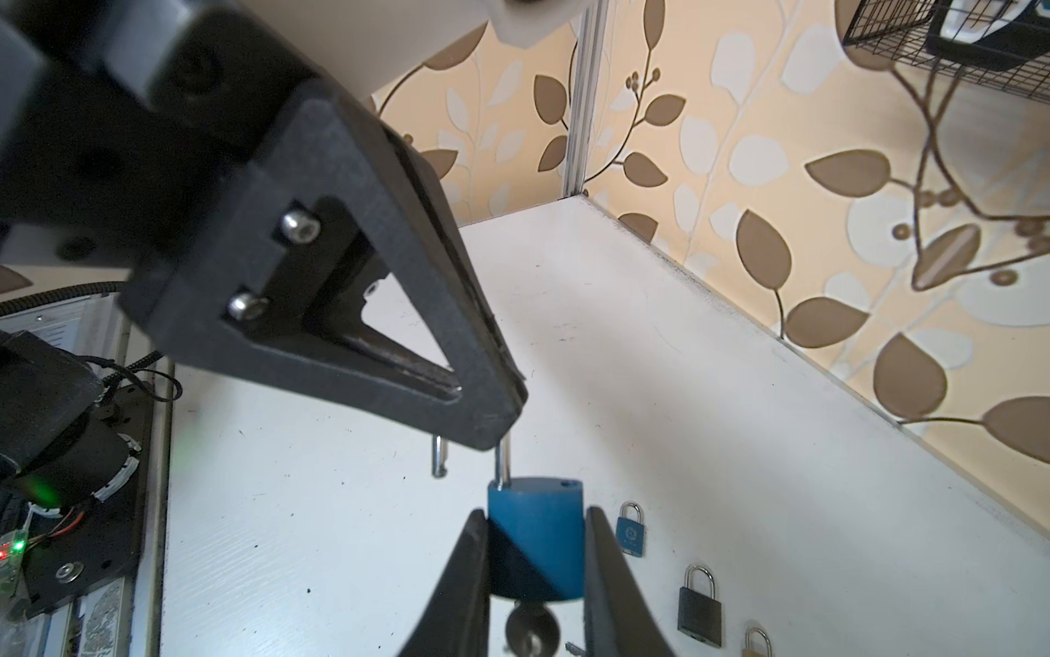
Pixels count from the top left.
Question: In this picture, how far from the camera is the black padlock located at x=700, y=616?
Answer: 29.4 cm

